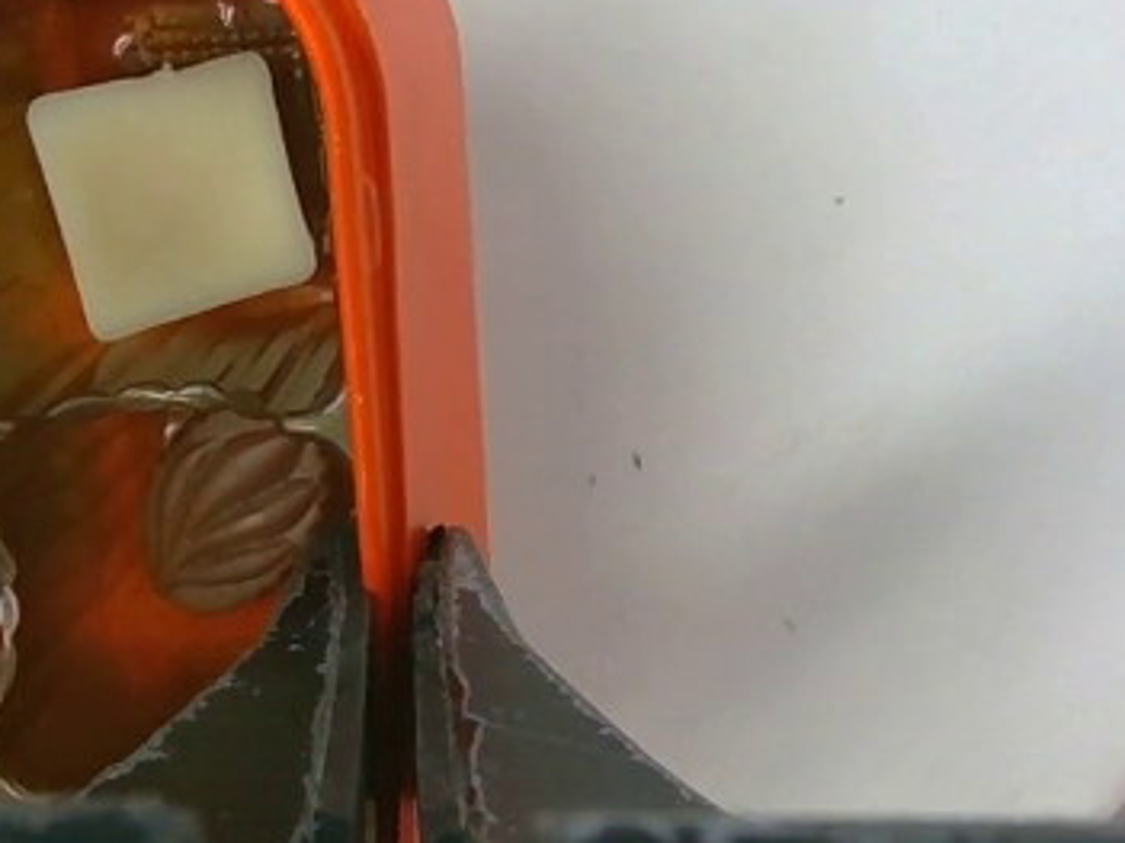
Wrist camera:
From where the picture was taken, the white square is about 15.4 centimetres away.
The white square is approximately 2.7 centimetres in width.
